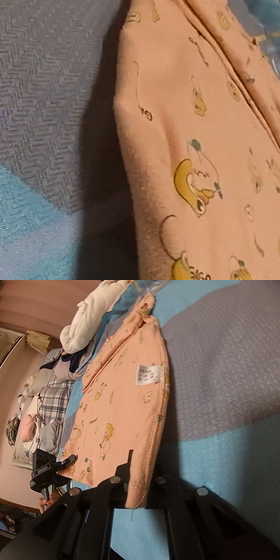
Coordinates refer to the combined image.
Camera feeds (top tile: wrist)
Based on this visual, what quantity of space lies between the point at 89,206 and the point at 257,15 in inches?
23.43

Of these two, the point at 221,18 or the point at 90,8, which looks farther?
the point at 221,18

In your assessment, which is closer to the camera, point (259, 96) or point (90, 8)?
point (90, 8)

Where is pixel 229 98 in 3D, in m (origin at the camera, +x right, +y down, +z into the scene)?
(0.074, -0.038, 0.256)

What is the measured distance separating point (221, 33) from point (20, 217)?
26.2 centimetres

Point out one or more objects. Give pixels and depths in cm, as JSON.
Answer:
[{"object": "small peach garment", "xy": [214, 170], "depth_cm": 18.4}]

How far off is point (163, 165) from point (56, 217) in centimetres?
4.6

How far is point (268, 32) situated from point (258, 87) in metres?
0.32

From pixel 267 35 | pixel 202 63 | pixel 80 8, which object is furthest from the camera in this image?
pixel 267 35

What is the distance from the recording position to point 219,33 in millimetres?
276

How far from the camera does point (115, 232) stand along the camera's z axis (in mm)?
105

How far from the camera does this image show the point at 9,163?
0.08m

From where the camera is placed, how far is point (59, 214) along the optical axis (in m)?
0.09

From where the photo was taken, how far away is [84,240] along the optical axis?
0.304 feet

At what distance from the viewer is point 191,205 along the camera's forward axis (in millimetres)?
144

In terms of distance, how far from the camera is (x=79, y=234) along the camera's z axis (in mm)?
92

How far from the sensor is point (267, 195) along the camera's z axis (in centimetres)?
26.8

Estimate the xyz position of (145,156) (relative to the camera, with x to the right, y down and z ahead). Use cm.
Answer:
(0.2, 0.6, 11.0)
